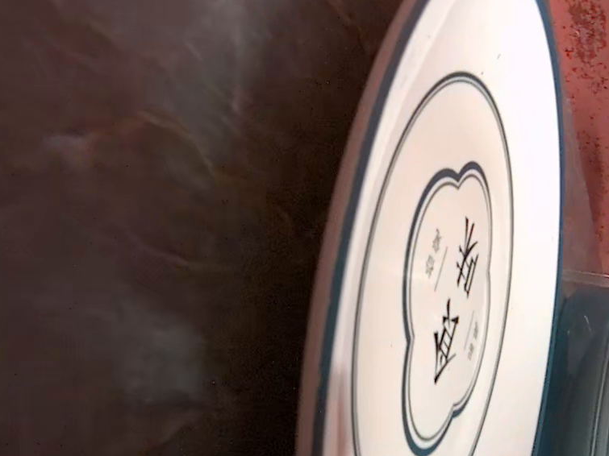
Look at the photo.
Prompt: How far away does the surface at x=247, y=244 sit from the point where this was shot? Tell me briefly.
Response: In camera coordinates, the surface at x=247, y=244 has a depth of 8.6 cm.

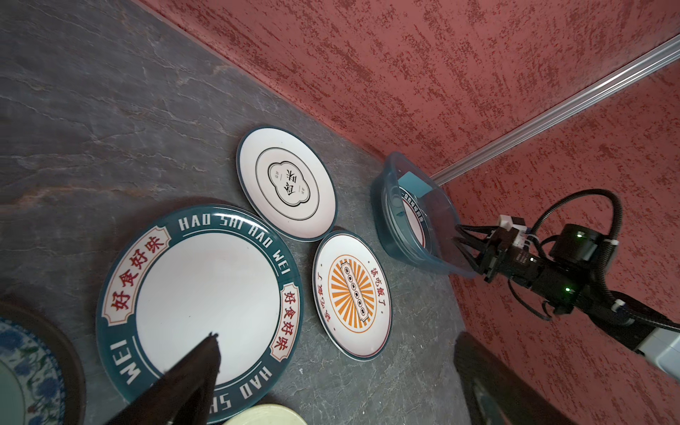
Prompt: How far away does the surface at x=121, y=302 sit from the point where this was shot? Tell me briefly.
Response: In camera coordinates, the surface at x=121, y=302 has a depth of 18.0 cm.

